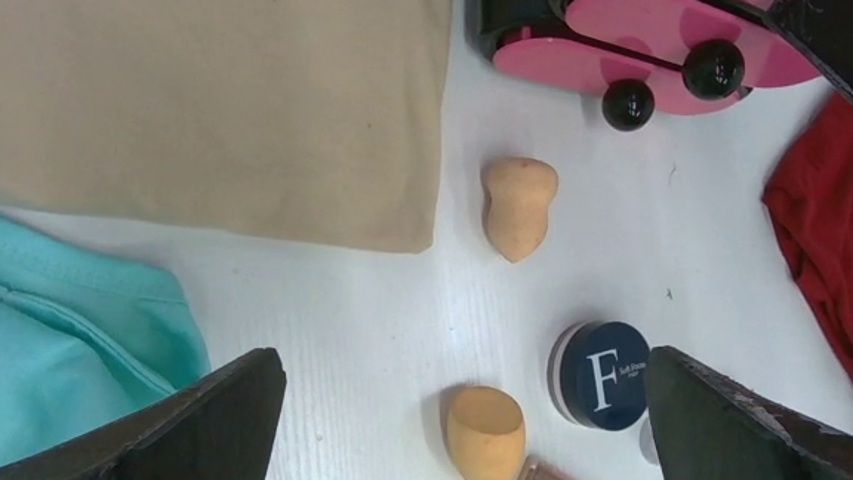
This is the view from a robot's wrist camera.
[request] If the robot turned its wrist camera as little as possible so that the navy compact just slipped out of view, would it turn left or right?
(A) right
(B) left
[reply] (B)
[request] If horizontal pixel positions are counted from the image's right edge, is the navy compact's value larger or smaller than the gripper's?
(A) smaller
(B) larger
[reply] (A)
